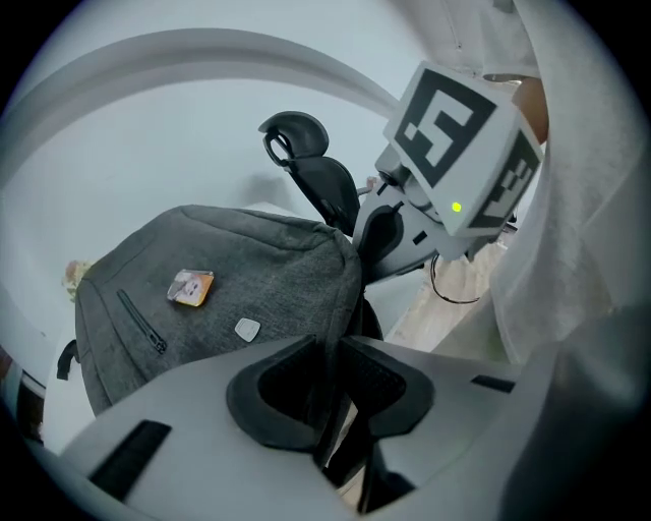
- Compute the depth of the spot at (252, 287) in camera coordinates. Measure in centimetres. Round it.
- Looks like 14 centimetres.
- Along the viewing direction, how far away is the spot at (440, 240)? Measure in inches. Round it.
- 4 inches.
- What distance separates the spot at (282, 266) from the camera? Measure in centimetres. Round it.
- 15 centimetres, roughly.
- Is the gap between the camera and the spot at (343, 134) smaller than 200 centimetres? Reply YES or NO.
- YES
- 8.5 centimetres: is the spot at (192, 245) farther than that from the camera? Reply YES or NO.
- YES
